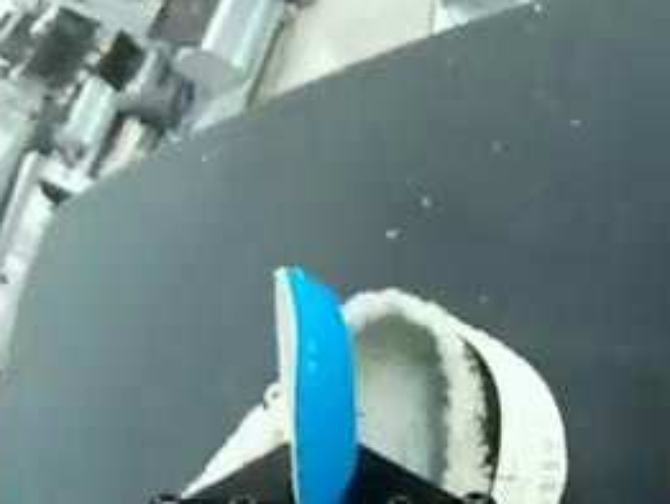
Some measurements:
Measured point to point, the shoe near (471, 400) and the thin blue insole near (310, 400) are four centimetres apart.
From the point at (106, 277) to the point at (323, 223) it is twenty-three centimetres.
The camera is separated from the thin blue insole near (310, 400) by ten centimetres.
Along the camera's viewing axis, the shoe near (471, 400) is eleven centimetres out.
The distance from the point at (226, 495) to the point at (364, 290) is thirteen centimetres.
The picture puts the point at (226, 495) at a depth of nine centimetres.
